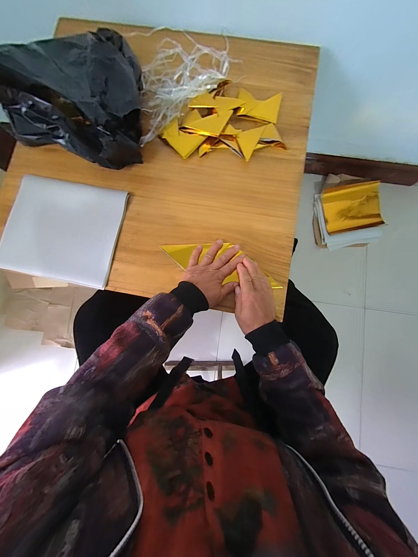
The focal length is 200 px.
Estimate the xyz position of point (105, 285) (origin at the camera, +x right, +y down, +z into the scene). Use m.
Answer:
(-0.217, 0.015, 0.416)

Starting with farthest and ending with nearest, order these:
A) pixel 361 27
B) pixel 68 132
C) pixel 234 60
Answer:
pixel 361 27 → pixel 234 60 → pixel 68 132

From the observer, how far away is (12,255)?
1.379 ft

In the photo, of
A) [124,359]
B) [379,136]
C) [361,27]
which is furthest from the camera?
[379,136]

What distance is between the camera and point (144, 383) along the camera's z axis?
0.301 meters

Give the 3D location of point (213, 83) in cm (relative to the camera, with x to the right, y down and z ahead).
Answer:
(1.0, -43.3, 43.9)

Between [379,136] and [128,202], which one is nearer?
[128,202]

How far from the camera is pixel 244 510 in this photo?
180mm

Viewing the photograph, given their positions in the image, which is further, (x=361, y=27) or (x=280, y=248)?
(x=361, y=27)

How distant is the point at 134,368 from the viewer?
276mm

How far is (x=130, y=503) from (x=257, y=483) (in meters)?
0.126

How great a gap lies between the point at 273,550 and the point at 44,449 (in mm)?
211

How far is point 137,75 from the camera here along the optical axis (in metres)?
0.441

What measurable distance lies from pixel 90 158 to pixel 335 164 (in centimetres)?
103.5

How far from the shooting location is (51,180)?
0.431m

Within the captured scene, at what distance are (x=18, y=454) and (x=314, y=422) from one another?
13.34 inches

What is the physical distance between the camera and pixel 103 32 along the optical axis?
16.36 inches

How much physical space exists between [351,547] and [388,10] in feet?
3.343

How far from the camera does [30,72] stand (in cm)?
37.8

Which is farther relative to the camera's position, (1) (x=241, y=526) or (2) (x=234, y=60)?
(2) (x=234, y=60)

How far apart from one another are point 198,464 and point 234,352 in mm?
358

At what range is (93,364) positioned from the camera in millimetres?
262

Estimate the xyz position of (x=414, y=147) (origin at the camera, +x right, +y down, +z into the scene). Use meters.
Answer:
(0.748, -0.476, 0.719)
